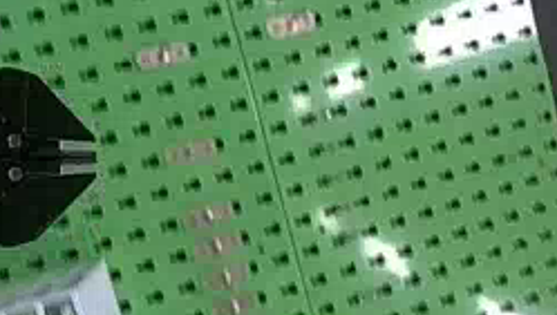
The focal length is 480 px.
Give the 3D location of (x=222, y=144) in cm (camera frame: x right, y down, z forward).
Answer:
(-8.5, -2.1, 74.0)

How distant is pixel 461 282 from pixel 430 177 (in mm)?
184

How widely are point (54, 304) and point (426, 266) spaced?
21.60 inches

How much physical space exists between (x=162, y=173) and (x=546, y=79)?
2.137 feet

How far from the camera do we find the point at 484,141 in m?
0.792

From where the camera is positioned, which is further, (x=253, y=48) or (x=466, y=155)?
(x=466, y=155)

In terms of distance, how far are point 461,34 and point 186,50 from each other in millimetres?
442

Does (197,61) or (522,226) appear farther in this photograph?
(522,226)

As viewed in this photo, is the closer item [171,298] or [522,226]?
[171,298]

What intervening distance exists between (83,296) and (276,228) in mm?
297

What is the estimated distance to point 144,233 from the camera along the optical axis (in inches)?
29.06

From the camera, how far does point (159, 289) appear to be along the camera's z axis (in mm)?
727

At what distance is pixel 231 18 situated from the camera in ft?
2.398

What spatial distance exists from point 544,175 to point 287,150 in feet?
1.459

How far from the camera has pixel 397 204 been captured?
30.51 inches

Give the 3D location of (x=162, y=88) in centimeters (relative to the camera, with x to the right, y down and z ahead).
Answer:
(-17.3, -10.4, 72.3)

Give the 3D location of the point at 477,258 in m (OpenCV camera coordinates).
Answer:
(0.332, 0.168, 0.797)

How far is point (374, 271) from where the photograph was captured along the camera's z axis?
77.3 cm

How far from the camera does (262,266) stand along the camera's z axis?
0.748 meters

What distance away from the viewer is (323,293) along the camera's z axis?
763 mm

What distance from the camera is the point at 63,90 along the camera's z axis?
702 mm
